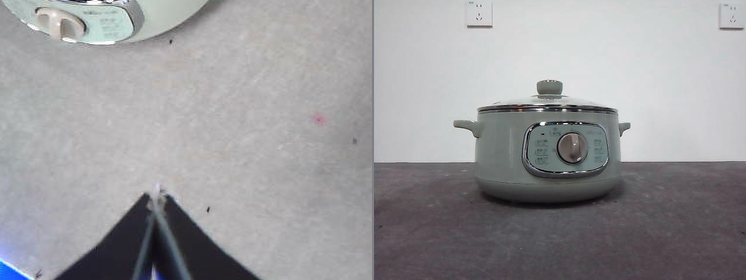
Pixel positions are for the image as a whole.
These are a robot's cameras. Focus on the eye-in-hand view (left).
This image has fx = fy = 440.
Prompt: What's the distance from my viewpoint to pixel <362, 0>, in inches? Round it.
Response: 17

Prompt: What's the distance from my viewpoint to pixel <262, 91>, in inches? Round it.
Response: 17

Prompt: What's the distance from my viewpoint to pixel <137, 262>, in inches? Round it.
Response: 3

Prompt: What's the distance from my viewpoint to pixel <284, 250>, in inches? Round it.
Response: 16

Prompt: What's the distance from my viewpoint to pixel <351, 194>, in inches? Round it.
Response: 16

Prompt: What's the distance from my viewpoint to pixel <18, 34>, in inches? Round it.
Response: 17

